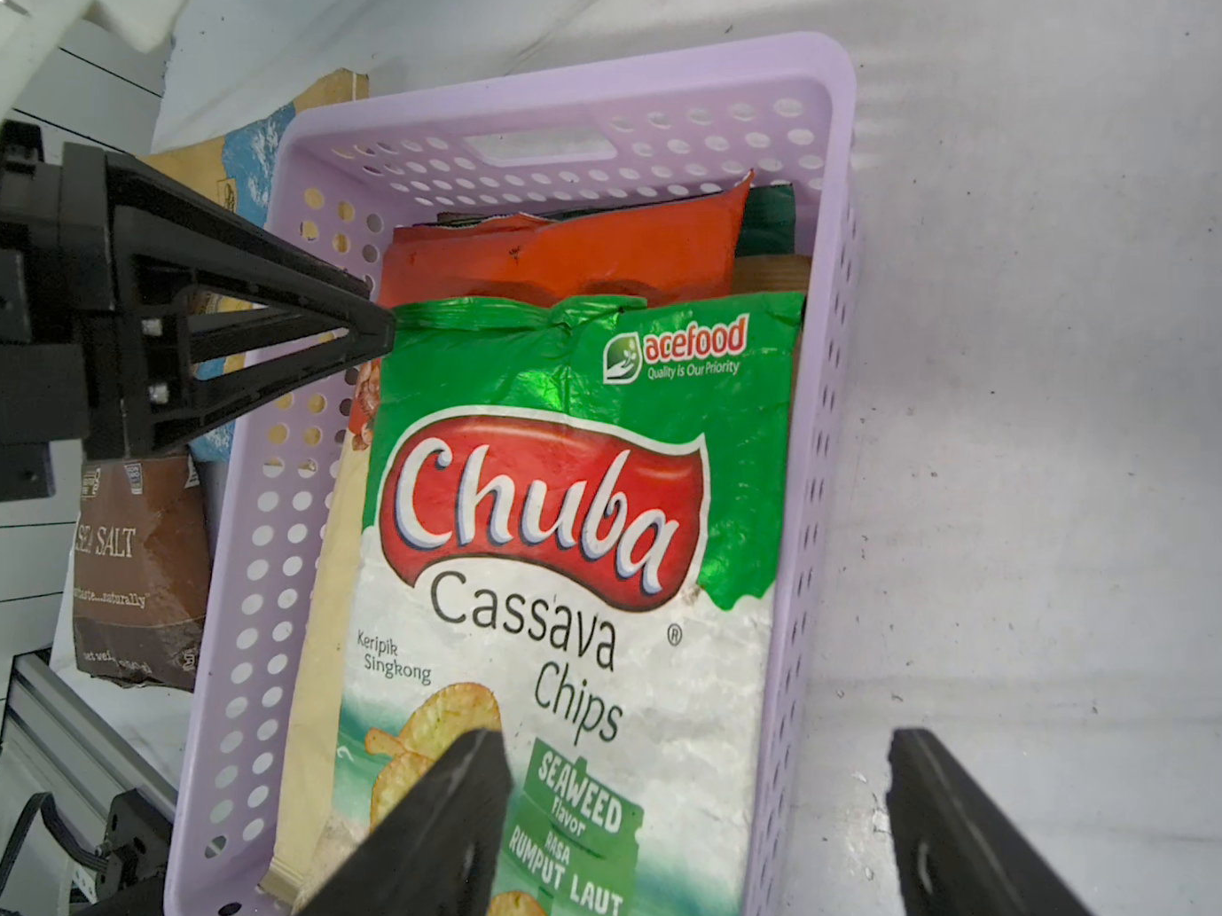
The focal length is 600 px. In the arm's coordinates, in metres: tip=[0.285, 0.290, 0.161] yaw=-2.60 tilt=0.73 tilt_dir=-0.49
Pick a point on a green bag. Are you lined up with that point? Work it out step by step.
Green bag: at (567, 536)
Spot straight below the gripper: (858, 621)
Offset right in the picture ≈ -0.084 m
Offset up in the picture ≈ 0.029 m
Picture right, in the arm's axes = (cos(yaw), sin(yaw)) = (cos(-2.60), sin(-2.60)) = (-0.857, -0.516)
Picture up, in the arm's axes = (-sin(yaw), cos(yaw)) = (0.516, -0.857)
Move = offset right × picture right + offset up × picture up = -0.084 × (-0.857, -0.516) + 0.029 × (0.516, -0.857) = (0.087, 0.018) m
Target = tip + move = (0.285, 0.290) + (0.087, 0.018) = (0.372, 0.308) m
Distance to move = √(0.087² + 0.018²) = 0.089 m
Lined up (within 0.02 m)? 0.089 ≥ 0.02, so no
